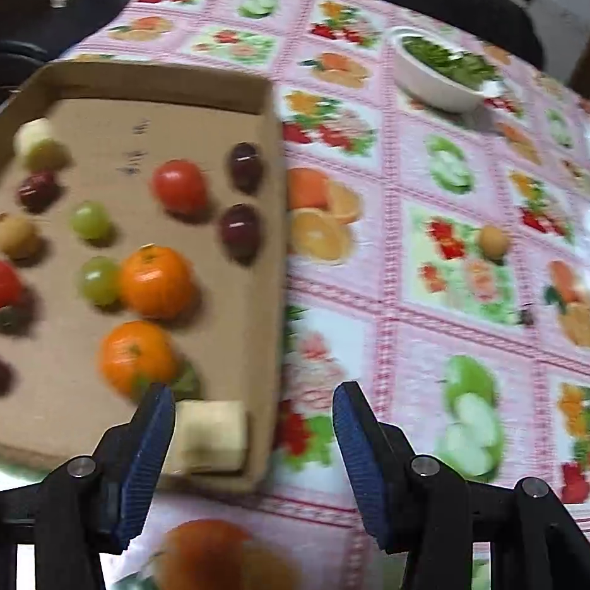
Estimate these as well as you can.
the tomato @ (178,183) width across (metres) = 0.03
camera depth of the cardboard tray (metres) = 0.29
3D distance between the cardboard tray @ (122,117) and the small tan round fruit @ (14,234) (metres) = 0.15
